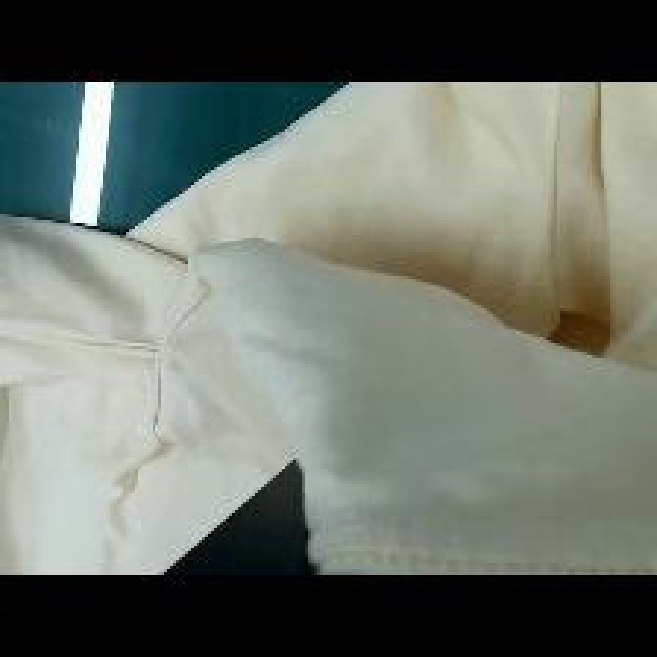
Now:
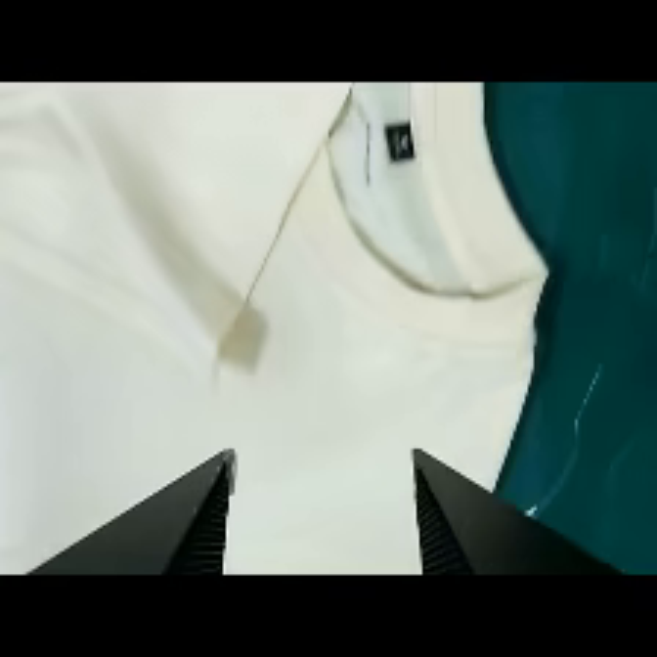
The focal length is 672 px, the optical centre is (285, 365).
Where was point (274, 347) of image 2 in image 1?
out of view
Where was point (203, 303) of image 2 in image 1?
out of view
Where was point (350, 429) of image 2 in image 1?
out of view
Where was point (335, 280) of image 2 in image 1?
out of view
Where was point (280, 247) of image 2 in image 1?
out of view
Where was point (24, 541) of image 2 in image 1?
out of view
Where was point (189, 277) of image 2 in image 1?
out of view
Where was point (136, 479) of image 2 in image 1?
out of view
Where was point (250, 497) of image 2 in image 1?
out of view
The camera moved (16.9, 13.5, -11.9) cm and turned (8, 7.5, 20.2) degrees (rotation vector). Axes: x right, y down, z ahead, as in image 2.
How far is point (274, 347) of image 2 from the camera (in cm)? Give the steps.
In image 1: out of view, so can't triangulate
Depth by eye ≈ 34.5 cm
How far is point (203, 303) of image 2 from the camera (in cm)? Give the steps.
In image 1: out of view, so can't triangulate
Depth by eye ≈ 35.3 cm
